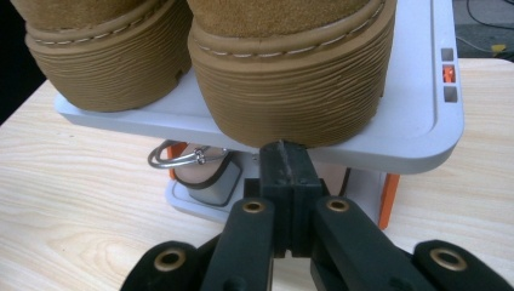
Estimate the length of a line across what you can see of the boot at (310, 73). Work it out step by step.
True span ≈ 7.6 cm
Edge pixels: (196, 73), (384, 73)
Span in pixels = 384 − 196 = 188 px
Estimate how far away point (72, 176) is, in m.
0.380
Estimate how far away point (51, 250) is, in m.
0.317
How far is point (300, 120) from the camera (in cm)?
8.6
